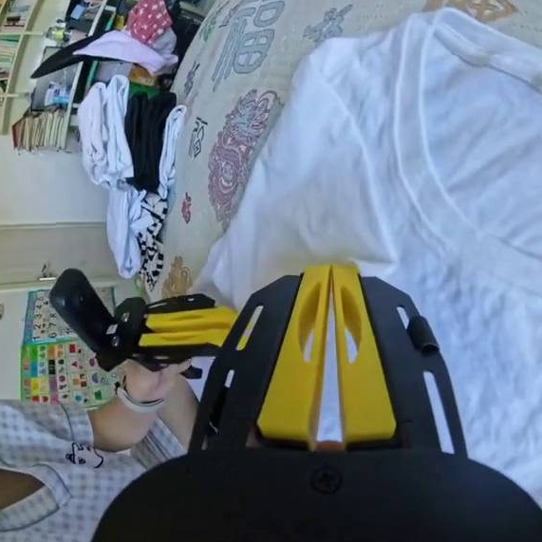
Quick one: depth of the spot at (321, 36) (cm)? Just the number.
18.6

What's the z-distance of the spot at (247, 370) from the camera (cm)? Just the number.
7.5

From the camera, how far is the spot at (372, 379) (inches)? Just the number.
2.6

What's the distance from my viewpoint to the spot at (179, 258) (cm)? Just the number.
45.4

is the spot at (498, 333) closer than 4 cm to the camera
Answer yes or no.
no

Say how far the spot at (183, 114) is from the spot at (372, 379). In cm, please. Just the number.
53.0

